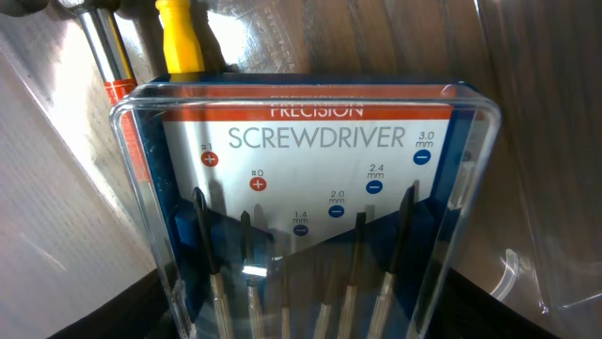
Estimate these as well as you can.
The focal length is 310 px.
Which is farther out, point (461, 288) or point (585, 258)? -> Point (585, 258)
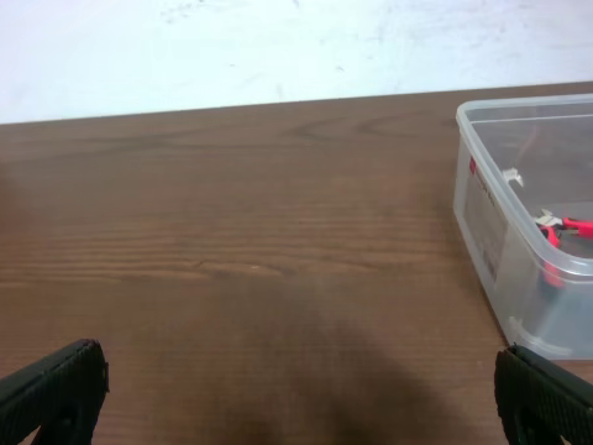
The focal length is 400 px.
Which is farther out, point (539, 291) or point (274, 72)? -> Point (274, 72)
